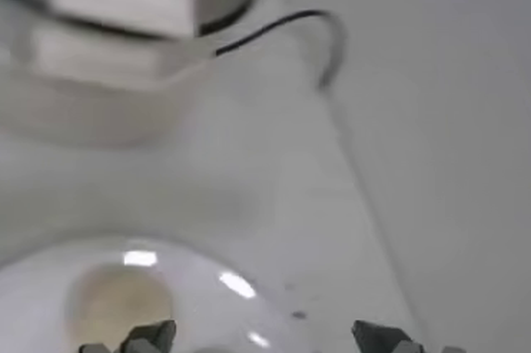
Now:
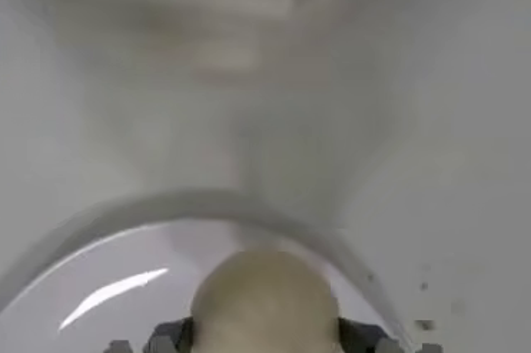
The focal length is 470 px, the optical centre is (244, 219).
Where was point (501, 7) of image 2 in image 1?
[388, 75]
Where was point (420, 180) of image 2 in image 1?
[347, 187]
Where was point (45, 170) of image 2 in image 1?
[38, 154]
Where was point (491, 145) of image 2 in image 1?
[395, 166]
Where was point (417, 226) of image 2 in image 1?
[350, 222]
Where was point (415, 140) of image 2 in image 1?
[341, 158]
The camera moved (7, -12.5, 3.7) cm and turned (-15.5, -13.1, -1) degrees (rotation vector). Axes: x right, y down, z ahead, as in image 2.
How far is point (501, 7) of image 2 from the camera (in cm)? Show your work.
Match in image 1: (388, 75)
Lens distortion: small
Corrected for the turn = (388, 75) rotated by (15.5, 13.1, 1) degrees = (554, -105)
Disparity in y = -105 - 7 = -112 px
Pixels from centre = -105 - 219 = -324 px
Depth = (focal length · move down - pixels from centre · move ahead) / disparity = (470 · (-12.5) - (-324) · 3.7) / (-112) = (-5875 - (-1198.8)) / (-112) = -4676.2 / (-112) = 41.8 cm
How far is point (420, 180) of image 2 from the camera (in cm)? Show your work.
Match in image 1: (347, 187)
Lens distortion: small
Corrected for the turn = (347, 187) rotated by (15.5, 13.1, 1) degrees = (481, 47)
Disparity in y = 47 - 180 = -133 px
Pixels from centre = 47 - 219 = -172 px
Depth = (focal length · move down - pixels from centre · move ahead) / disparity = (470 · (-12.5) - (-172) · 3.7) / (-133) = (-5875 - (-636.4)) / (-133) = -5238.6 / (-133) = 39.4 cm
